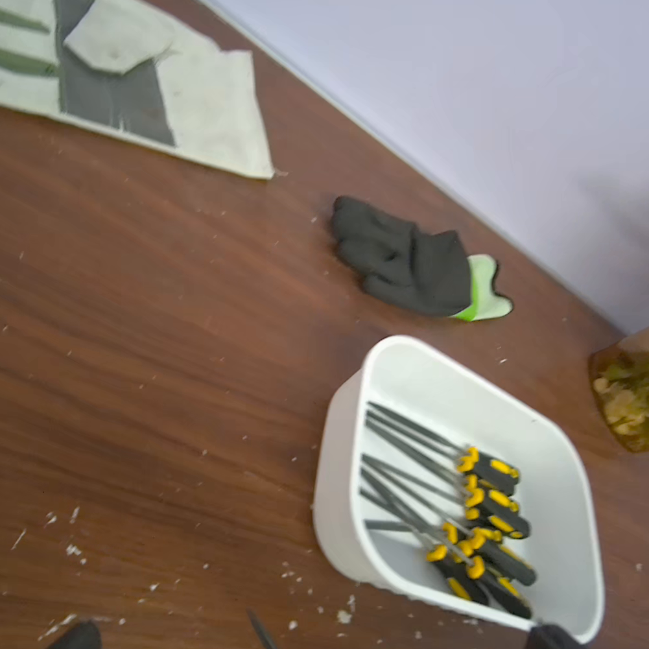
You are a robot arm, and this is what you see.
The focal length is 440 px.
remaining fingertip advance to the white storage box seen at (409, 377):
25.0 cm
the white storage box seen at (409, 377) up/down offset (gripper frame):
6.4 cm down
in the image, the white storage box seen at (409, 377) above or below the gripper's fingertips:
above
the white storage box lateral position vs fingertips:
8.0 cm to the right
